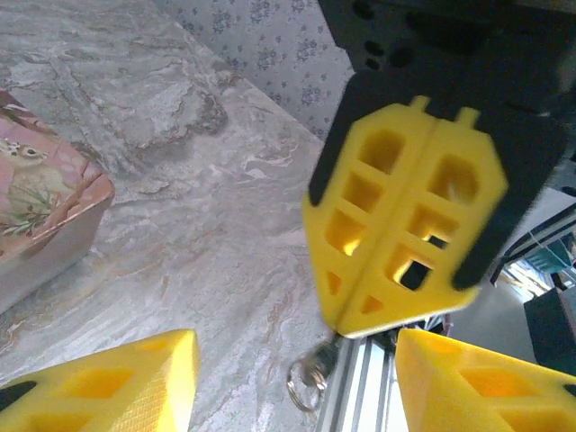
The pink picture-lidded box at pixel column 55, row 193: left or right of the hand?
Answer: Going by the photo, left.
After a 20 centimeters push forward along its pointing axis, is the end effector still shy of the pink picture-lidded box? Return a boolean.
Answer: False
